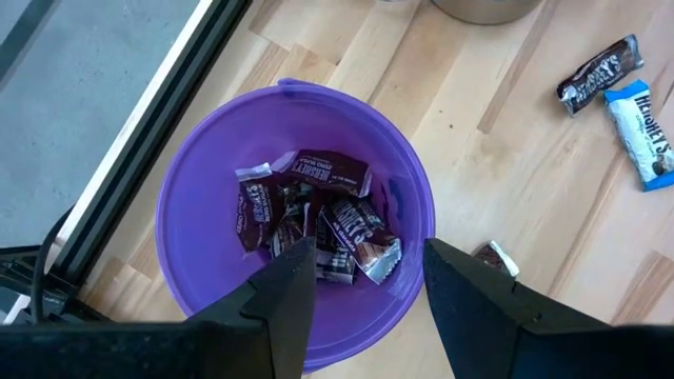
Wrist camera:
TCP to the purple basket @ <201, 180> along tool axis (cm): 9.6
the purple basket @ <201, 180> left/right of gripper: left
